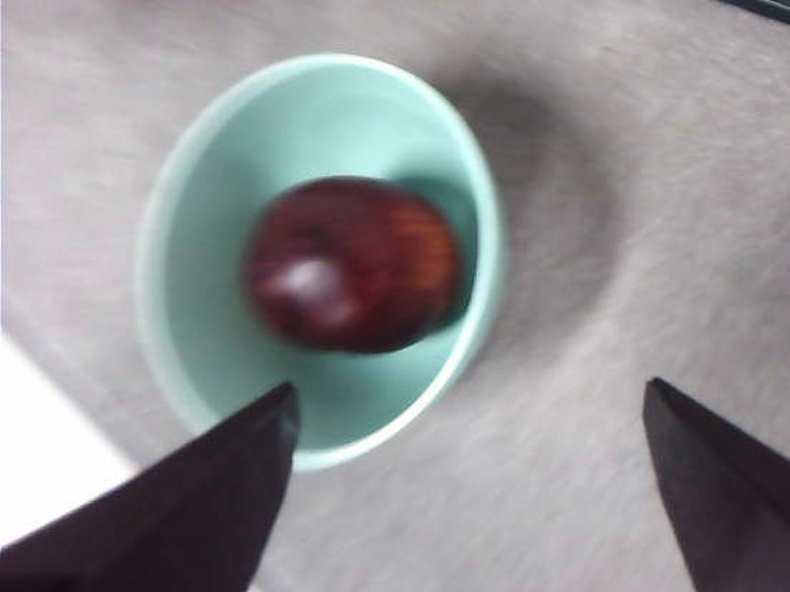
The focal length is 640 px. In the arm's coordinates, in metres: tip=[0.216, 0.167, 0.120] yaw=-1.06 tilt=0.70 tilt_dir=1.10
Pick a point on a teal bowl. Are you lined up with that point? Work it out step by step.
Teal bowl: pixel (312, 116)
Going straight down, the gripper lands at: (595, 393)
Error right in the picture ≈ -0.083 m
Error up in the picture ≈ 0.090 m
Picture right, in the arm's axes = (cos(yaw), sin(yaw)) = (cos(-1.06), sin(-1.06)) = (0.489, -0.872)
Picture up, in the arm's axes = (-sin(yaw), cos(yaw)) = (0.872, 0.489)
Move = error right · picture right + error up · picture up = -0.083 · (0.489, -0.872) + 0.090 · (0.872, 0.489) = (0.038, 0.116) m
New position = tip + move = (0.216, 0.167) + (0.038, 0.116) = (0.254, 0.283) m
Distance to move = √(0.038² + 0.116²) = 0.122 m
Lined up (within 0.02 m)? 0.122 ≥ 0.02, so no
